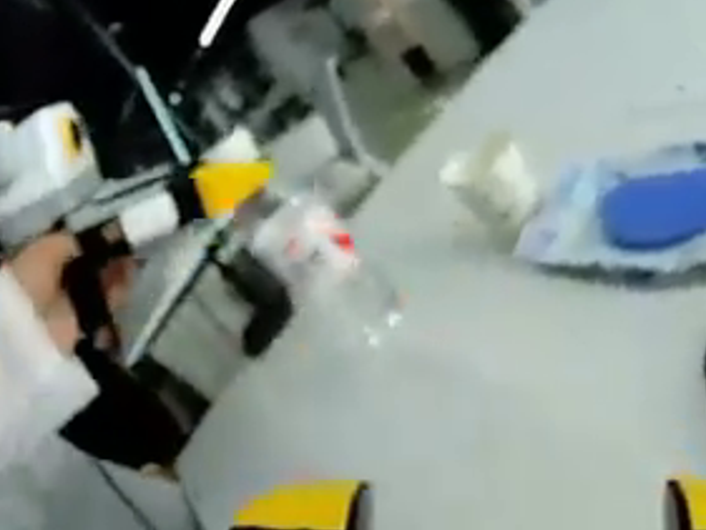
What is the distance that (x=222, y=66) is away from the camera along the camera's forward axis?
4596 mm

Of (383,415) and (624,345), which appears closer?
(624,345)

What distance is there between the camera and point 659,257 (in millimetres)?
292

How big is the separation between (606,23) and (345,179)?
1.350 metres

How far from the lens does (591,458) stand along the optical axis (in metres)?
0.246

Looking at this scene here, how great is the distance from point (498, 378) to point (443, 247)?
212mm

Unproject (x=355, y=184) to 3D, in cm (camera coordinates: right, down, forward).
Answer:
(0.5, -28.7, 191.1)

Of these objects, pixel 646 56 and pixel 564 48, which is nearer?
pixel 646 56

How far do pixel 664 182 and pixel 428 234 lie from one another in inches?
11.44

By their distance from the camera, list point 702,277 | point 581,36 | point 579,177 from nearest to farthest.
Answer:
1. point 702,277
2. point 579,177
3. point 581,36

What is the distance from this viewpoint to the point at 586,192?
38.8cm

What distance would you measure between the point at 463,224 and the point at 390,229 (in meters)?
0.154

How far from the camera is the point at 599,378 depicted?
10.97 inches

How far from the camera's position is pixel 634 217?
32.8 cm

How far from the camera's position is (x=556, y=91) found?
0.610 meters

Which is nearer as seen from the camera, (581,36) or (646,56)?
(646,56)

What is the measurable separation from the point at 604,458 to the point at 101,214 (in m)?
0.309

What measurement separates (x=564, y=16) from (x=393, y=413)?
779 millimetres

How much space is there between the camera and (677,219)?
0.970 ft

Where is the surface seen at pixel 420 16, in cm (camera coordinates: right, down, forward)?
(46.0, -199.3, 394.4)

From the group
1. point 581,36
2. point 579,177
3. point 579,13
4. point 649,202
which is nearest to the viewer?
point 649,202

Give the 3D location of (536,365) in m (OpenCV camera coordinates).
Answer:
(0.116, 0.066, 0.325)

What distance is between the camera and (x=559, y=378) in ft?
0.995
